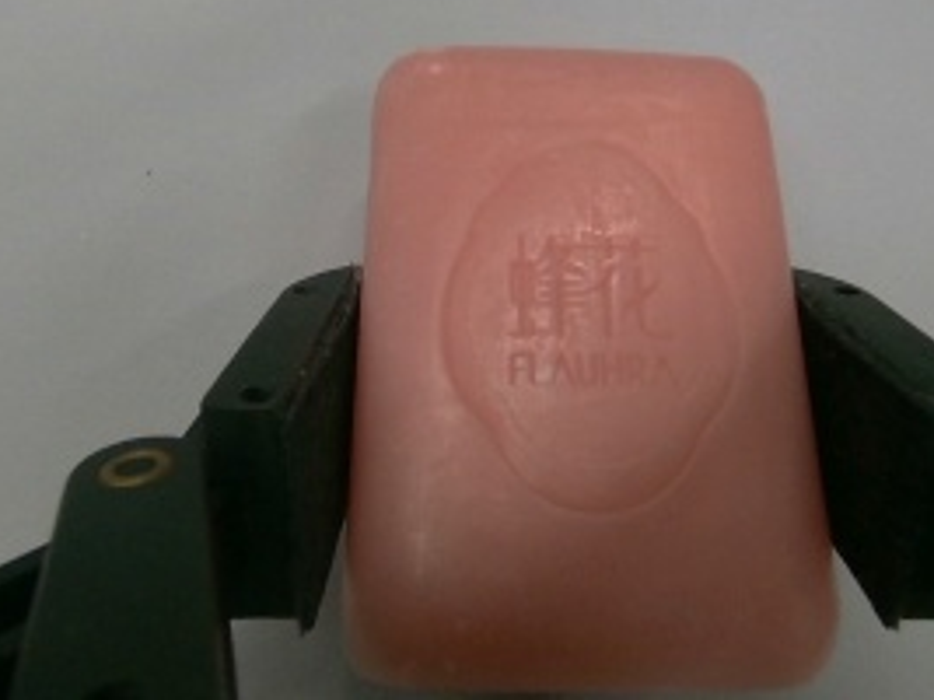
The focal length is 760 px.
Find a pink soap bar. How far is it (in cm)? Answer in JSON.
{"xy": [592, 547], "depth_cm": 7.3}
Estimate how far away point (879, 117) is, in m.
0.13
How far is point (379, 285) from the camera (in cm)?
8.2
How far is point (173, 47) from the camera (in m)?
0.13
